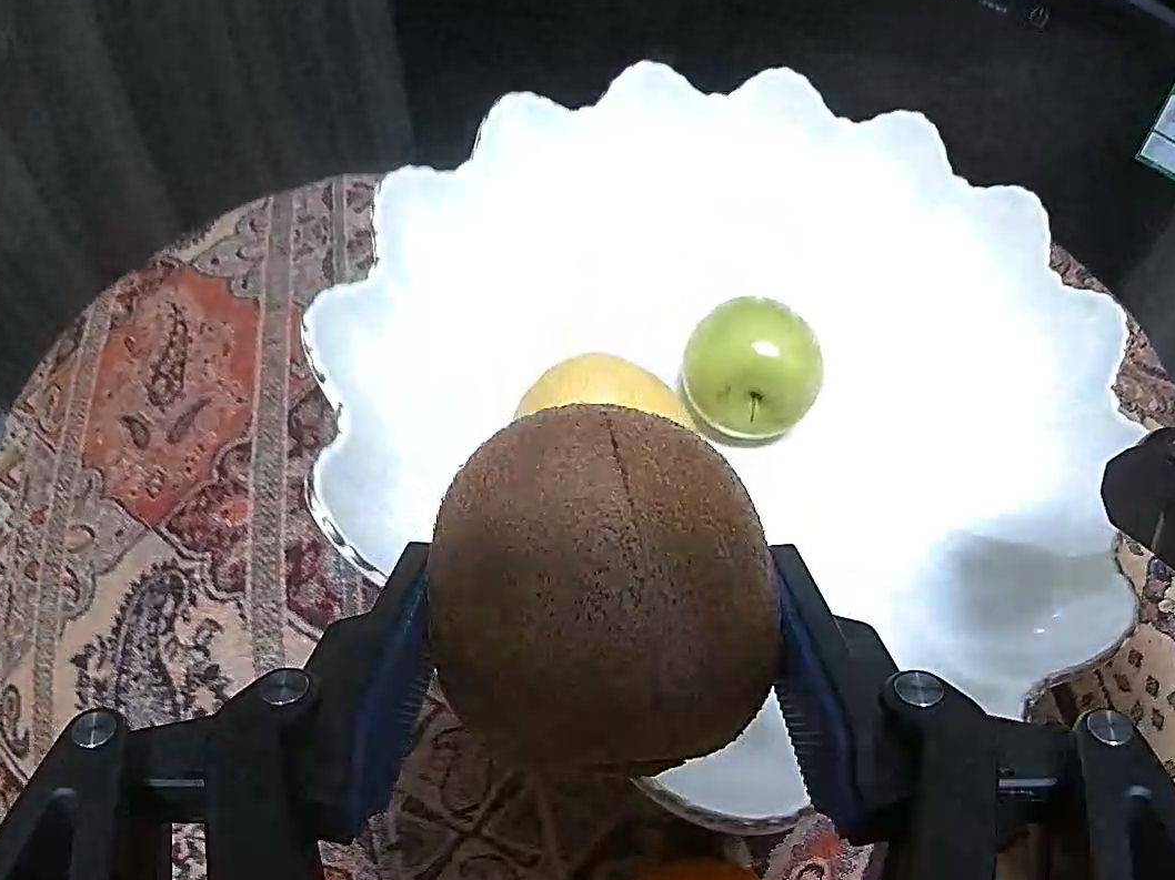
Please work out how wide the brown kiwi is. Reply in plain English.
I'd say 5.0 centimetres.
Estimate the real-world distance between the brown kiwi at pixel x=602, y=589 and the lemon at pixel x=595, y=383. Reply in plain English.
About 11.2 centimetres.
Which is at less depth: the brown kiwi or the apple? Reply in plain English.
The closer one is the brown kiwi.
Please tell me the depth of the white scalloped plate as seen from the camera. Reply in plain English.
It's about 26.5 centimetres away.
